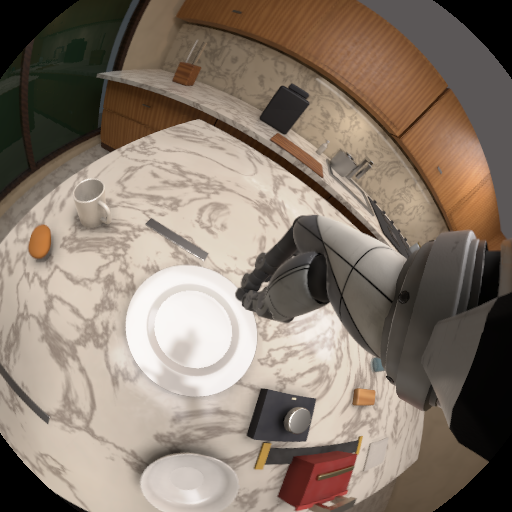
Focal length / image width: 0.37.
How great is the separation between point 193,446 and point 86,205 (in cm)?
52.1

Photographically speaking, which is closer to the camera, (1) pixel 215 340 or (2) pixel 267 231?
(1) pixel 215 340

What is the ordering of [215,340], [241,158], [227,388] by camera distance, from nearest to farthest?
1. [227,388]
2. [215,340]
3. [241,158]

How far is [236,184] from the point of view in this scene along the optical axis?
68.0cm

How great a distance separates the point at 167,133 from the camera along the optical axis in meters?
0.651

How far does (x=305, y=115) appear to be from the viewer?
154.8 centimetres

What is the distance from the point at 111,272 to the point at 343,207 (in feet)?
4.996

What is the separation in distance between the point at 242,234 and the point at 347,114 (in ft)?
6.282

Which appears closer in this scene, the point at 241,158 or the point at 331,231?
the point at 331,231

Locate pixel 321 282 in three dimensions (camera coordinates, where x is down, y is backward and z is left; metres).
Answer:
(0.012, -0.080, -0.029)

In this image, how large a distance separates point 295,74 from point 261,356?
226.1 cm

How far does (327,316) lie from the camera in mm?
563

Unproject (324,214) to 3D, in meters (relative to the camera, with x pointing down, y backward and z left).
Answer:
(-0.223, -0.946, -0.368)

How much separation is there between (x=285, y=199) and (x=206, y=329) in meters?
0.647

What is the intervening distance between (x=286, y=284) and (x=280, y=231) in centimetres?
58.1

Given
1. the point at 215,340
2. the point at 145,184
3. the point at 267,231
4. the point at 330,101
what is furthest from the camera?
the point at 330,101

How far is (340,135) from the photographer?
1591 mm

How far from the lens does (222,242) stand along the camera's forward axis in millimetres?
504

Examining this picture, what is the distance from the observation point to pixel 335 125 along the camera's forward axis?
1529mm

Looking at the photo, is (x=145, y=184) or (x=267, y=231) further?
(x=267, y=231)

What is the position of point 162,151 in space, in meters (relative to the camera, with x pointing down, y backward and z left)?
(-0.397, -0.574, 0.355)

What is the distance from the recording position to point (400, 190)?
1755mm

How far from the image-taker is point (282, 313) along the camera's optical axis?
0.351ft
